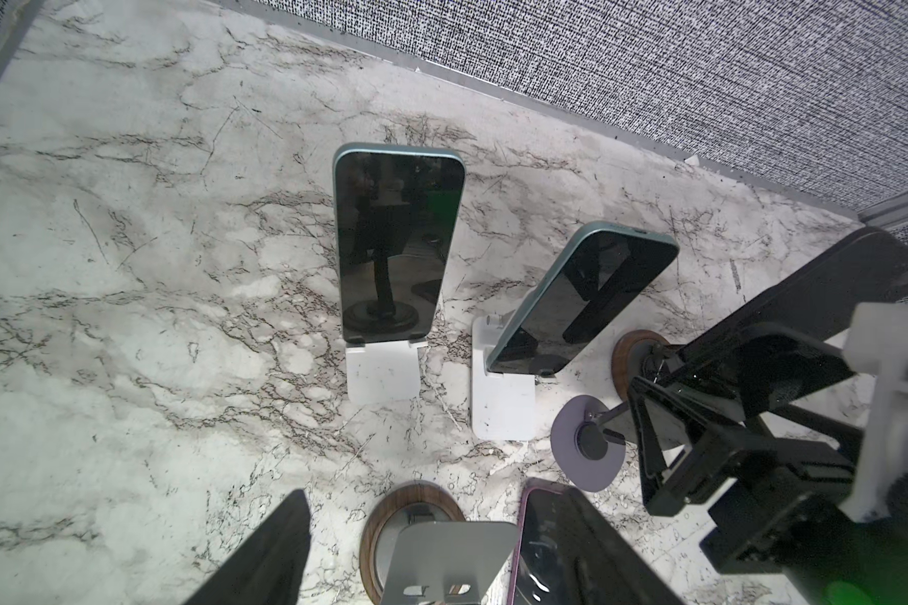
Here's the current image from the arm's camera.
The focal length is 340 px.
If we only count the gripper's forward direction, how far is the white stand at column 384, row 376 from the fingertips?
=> roughly 18.6 cm
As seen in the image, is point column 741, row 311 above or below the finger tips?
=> above
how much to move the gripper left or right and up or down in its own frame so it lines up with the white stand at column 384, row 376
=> 4.0 cm left; 9.9 cm down
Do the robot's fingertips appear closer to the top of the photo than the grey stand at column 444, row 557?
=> yes
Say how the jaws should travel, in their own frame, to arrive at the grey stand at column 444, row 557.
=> 0.9 cm right; 11.3 cm down; 5.0 cm forward
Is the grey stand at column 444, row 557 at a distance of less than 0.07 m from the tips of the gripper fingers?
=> no
